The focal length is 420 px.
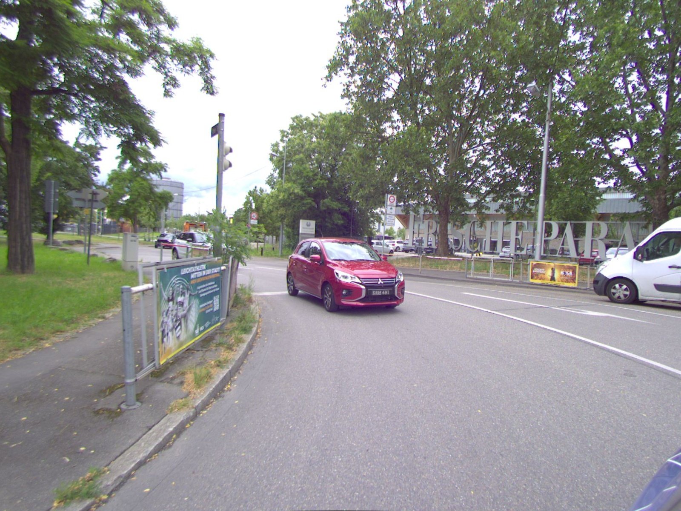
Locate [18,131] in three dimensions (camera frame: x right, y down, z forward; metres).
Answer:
(-7.49, -2.78, 9.83)

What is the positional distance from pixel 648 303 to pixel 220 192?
1138 cm

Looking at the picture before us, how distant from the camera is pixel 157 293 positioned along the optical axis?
3.93 meters

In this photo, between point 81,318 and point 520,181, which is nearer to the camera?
point 81,318

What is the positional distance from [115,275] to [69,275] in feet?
3.25

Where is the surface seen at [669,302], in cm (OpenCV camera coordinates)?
(975, 134, 1251)

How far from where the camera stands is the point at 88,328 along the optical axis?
5747mm

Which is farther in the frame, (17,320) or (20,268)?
(20,268)

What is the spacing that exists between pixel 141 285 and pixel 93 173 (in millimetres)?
45270

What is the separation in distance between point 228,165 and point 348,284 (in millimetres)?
3223

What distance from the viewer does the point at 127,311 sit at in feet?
11.5

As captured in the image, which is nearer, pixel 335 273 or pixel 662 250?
pixel 335 273

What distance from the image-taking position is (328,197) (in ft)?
118

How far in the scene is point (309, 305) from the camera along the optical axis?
9.15 metres

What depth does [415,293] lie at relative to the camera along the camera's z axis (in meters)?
11.5

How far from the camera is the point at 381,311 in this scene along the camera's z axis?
28.3 ft

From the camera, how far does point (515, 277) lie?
19.5 metres

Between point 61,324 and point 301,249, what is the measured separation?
5845mm

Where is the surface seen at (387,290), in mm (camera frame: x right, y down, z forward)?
(936, 667, 8421)

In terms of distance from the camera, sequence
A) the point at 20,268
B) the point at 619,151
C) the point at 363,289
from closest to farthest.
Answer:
1. the point at 363,289
2. the point at 20,268
3. the point at 619,151

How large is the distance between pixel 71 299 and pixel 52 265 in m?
5.92

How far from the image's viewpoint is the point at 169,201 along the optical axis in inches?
2350

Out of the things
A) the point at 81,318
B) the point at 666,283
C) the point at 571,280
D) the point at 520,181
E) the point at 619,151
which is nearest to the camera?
the point at 81,318
